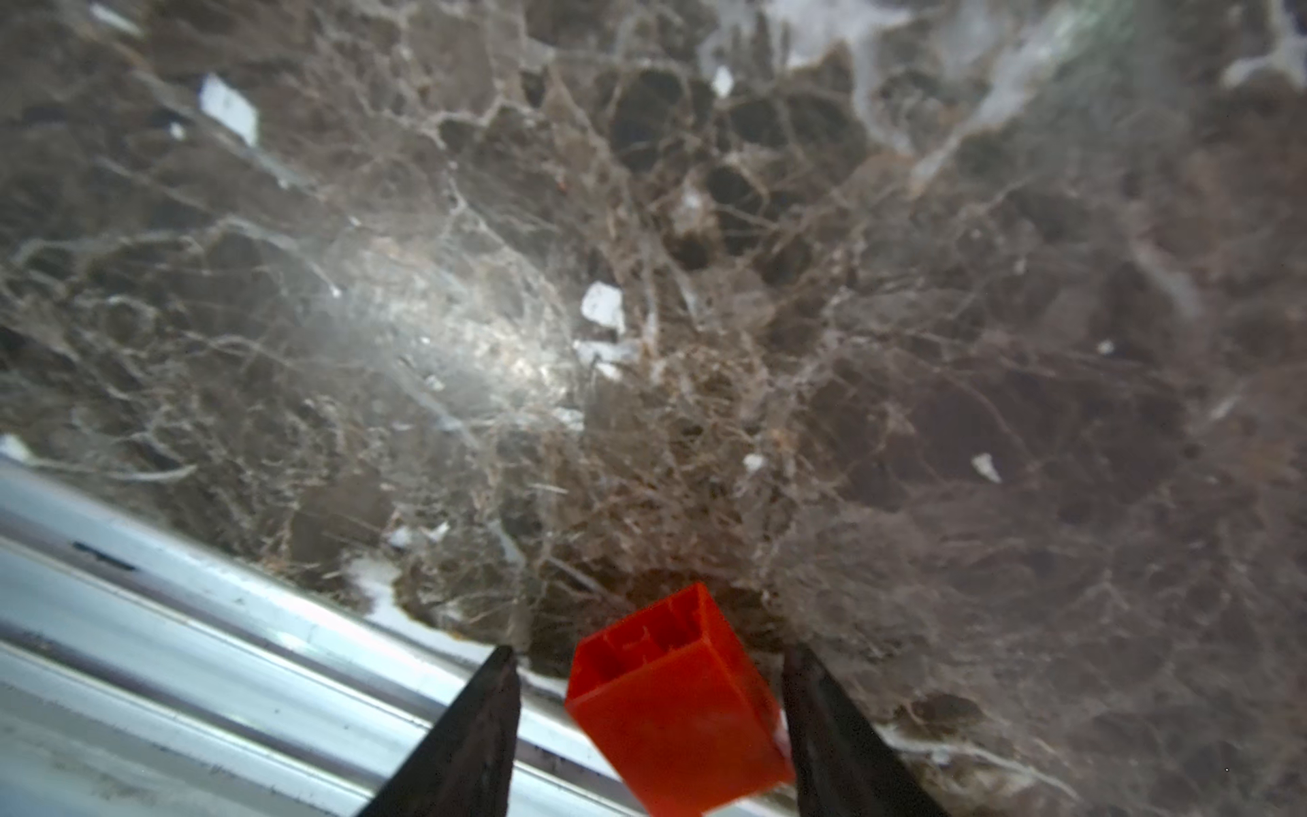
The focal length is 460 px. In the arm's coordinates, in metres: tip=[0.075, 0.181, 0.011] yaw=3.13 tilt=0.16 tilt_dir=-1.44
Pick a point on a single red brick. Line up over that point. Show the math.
Single red brick: at (679, 721)
Where the gripper would land: (650, 670)
Error right in the picture ≈ 0.006 m
Error up in the picture ≈ -0.001 m
Picture right, in the arm's axes = (cos(yaw), sin(yaw)) = (cos(3.13), sin(3.13)) = (-1.000, 0.012)
Picture up, in the arm's axes = (-sin(yaw), cos(yaw)) = (-0.012, -1.000)
Move = error right × picture right + error up × picture up = 0.006 × (-1.000, 0.012) + (-0.001) × (-0.012, -1.000) = (-0.006, 0.001) m
Target = tip + move = (0.075, 0.181) + (-0.006, 0.001) = (0.069, 0.182) m
Length of the move = √((-0.006)² + 0.001²) = 0.006 m
Already lined up (within 0.02 m)? 0.006 < 0.02, so yes
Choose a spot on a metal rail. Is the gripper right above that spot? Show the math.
Metal rail: at (212, 636)
Where the gripper would land: (650, 670)
Error right in the picture ≈ -0.101 m
Error up in the picture ≈ -0.002 m
Picture right, in the arm's axes = (cos(yaw), sin(yaw)) = (cos(3.13), sin(3.13)) = (-1.000, 0.012)
Picture up, in the arm's axes = (-sin(yaw), cos(yaw)) = (-0.012, -1.000)
Move = error right × picture right + error up × picture up = -0.101 × (-1.000, 0.012) + (-0.002) × (-0.012, -1.000) = (0.101, 0.001) m
Target = tip + move = (0.075, 0.181) + (0.101, 0.001) = (0.176, 0.182) m
Length of the move = √(0.101² + 0.001²) = 0.101 m
Lined up (within 0.02 m)? 0.101 ≥ 0.02, so no
